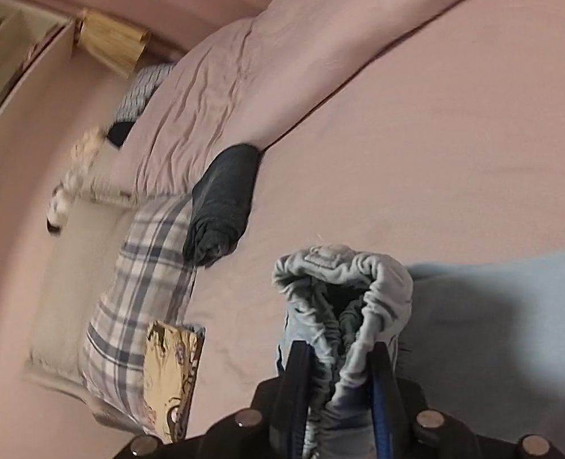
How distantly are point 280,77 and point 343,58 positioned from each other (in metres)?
0.135

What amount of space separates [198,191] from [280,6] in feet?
2.037

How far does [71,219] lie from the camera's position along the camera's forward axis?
1.197 metres

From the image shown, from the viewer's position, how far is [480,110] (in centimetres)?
22.5

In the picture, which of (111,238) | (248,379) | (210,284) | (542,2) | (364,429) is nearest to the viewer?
(364,429)

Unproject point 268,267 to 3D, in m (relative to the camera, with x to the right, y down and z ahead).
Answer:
(-0.019, 0.050, 0.457)

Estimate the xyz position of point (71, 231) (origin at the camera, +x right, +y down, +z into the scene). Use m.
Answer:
(-0.827, -0.013, 1.171)

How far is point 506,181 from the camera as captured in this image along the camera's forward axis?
0.181 meters

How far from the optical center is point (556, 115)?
16.2cm

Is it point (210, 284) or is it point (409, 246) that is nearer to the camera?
point (409, 246)

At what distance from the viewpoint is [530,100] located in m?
0.185

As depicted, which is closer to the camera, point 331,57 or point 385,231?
point 385,231

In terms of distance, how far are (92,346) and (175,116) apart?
2.282 ft

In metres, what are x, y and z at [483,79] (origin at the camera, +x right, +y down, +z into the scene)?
(0.159, -0.130, 0.234)

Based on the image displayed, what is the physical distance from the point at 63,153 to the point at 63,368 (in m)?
0.941

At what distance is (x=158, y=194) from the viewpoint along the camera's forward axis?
97.9cm

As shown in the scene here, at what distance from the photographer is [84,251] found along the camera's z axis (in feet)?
3.668

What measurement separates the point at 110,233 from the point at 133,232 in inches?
10.85

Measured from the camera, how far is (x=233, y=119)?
722 mm

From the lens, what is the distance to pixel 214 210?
23.50 inches

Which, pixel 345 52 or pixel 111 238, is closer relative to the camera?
pixel 345 52

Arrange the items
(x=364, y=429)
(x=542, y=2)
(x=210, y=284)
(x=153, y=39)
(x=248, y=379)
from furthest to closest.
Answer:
(x=153, y=39)
(x=210, y=284)
(x=248, y=379)
(x=542, y=2)
(x=364, y=429)

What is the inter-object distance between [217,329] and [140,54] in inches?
54.12
